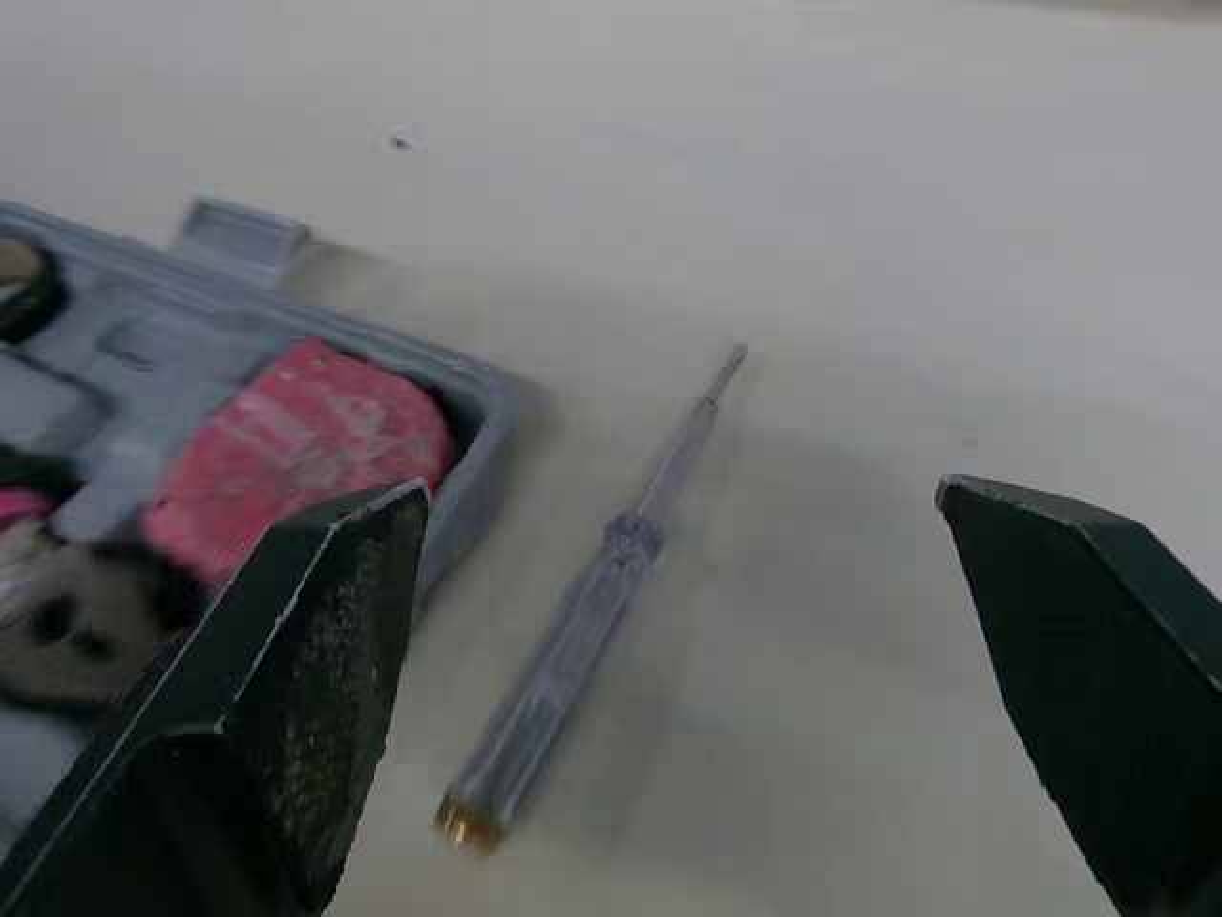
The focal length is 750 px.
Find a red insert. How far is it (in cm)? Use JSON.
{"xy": [329, 425], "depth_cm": 17.6}
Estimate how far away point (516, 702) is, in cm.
14.9
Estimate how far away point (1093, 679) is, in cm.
6.9
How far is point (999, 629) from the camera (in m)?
0.09
